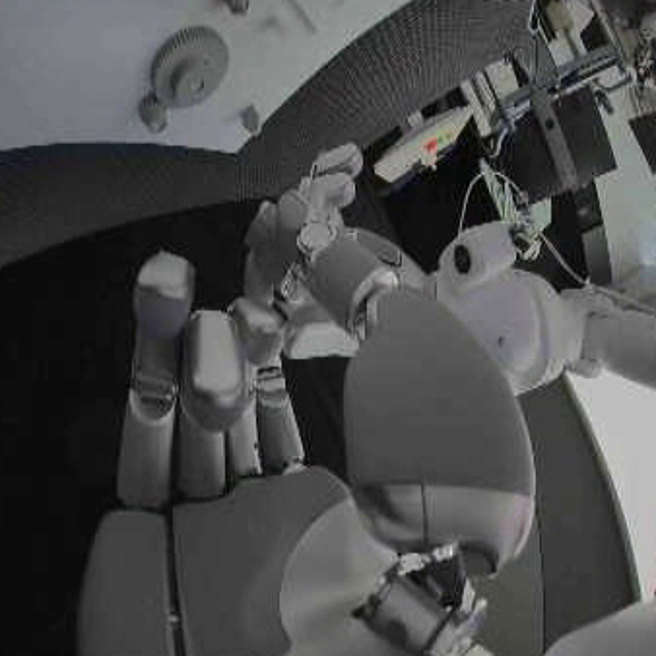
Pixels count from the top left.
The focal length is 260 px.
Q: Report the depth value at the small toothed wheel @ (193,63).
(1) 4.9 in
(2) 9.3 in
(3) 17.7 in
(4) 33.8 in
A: (1)
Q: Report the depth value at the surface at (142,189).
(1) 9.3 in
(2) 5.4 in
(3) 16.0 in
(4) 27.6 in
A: (1)
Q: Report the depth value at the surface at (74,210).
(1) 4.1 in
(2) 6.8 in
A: (2)
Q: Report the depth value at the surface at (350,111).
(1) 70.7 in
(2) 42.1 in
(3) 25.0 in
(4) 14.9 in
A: (4)
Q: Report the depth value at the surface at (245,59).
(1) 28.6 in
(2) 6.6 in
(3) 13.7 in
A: (2)
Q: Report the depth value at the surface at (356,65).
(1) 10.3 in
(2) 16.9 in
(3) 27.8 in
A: (1)
